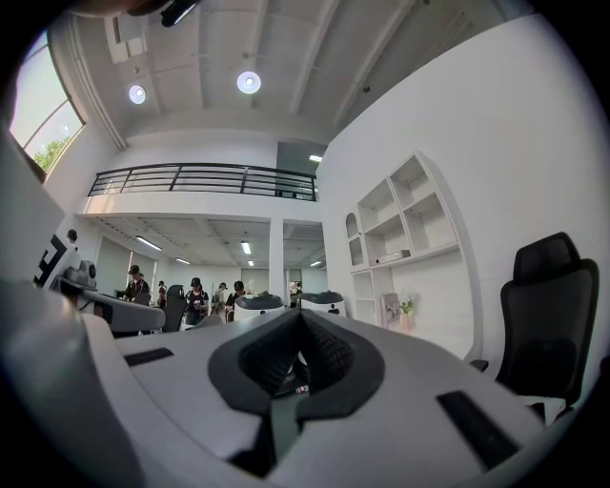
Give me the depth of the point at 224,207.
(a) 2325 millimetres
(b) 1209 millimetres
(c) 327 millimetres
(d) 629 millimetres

a

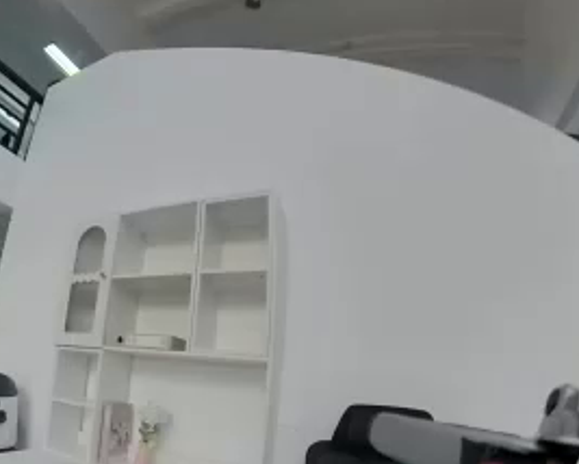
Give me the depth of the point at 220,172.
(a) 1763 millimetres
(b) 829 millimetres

a

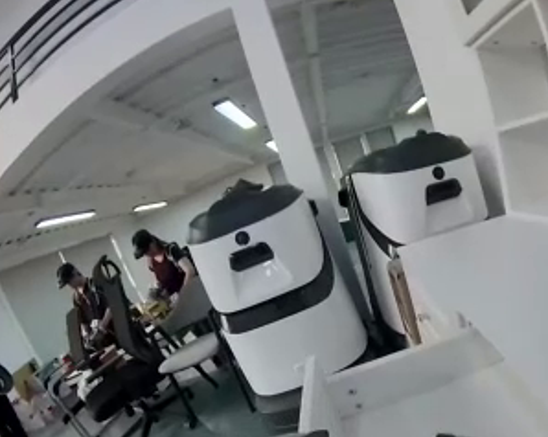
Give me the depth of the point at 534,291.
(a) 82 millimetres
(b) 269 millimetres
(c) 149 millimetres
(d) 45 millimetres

b

